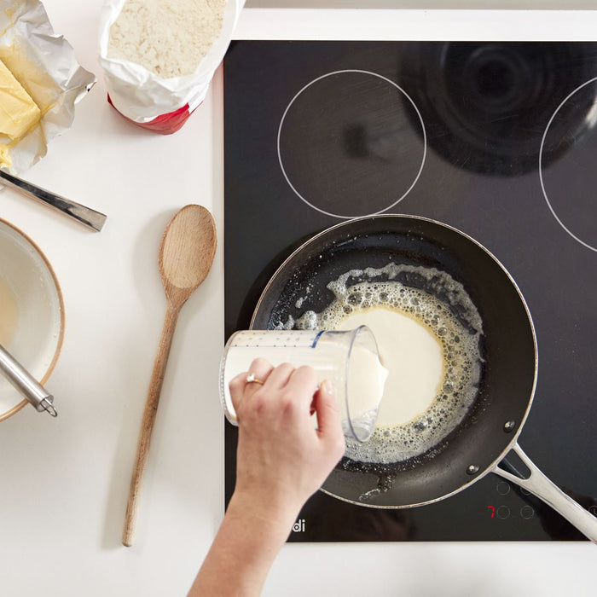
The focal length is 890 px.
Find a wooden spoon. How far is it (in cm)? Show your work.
Position in the image: (178, 286)
Endpoints: (124, 542), (196, 207)
Span in the image = √((196 - 124)² + (542 - 207)²) = 343 px
True span ≈ 34.3 cm
Distance from the camera = focal length × true span / span in the image = 890 × 34.3 / 343 = 89.0 cm
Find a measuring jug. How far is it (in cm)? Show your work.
Position in the image: (327, 363)
Endpoints: (225, 346), (382, 384)
Span in the image = √((382 - 225)² + (384 - 346)²) = 162 px
True span ≈ 14.1 cm
Distance from the camera = focal length × true span / span in the image = 890 × 14.1 / 162 = 77.5 cm
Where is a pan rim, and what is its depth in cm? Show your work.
Position in the image: (530, 326)
Endpoints: (356, 218), (492, 472)
Span in the image = √((492 - 356)² + (472 - 218)²) = 288 px
True span ≈ 27.6 cm
Distance from the camera = focal length × true span / span in the image = 890 × 27.6 / 288 = 85.3 cm
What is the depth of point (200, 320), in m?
0.906
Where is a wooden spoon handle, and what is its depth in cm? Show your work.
Position in the image: (149, 423)
Endpoints: (124, 544), (171, 307)
Span in the image = √((171 - 124)² + (544 - 307)²) = 242 px
True span ≈ 23.8 cm
Distance from the camera = focal length × true span / span in the image = 890 × 23.8 / 242 = 87.5 cm
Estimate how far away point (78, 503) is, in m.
0.892
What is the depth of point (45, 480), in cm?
89.3
